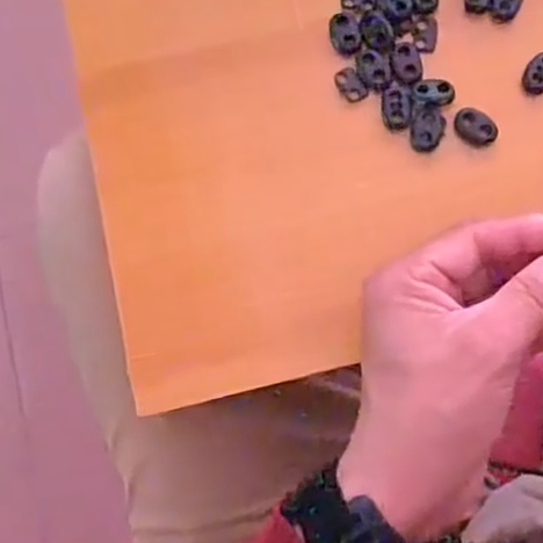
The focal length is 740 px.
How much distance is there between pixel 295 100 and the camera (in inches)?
14.63

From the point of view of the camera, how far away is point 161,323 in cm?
37.0

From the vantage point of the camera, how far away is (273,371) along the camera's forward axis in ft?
1.229

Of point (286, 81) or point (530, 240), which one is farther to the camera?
point (286, 81)

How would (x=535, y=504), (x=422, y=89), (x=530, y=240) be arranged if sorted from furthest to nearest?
(x=535, y=504) → (x=422, y=89) → (x=530, y=240)

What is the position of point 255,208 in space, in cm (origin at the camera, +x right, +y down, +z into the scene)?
(-0.7, -3.2, 37.4)

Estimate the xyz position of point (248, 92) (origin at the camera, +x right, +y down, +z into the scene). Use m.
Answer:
(-0.011, -0.091, 0.375)

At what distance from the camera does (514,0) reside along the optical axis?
35.5cm

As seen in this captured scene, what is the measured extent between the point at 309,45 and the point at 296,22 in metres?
0.014

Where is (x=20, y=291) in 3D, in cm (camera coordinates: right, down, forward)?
(-29.2, 2.1, 91.9)

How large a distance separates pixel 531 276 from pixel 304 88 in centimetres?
15.4

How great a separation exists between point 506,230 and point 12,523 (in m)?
0.782

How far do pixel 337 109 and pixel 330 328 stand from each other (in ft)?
0.362

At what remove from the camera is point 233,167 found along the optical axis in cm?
37.4

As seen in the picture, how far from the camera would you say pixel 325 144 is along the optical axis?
0.369m

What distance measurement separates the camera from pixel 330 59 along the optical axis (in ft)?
1.205

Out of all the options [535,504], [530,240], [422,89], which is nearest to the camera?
[530,240]

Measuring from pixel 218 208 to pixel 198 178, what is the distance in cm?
1.8

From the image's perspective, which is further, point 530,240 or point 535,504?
point 535,504

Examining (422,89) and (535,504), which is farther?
(535,504)

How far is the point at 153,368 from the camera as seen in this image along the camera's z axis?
36.9cm

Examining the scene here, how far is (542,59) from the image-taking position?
34.9 centimetres
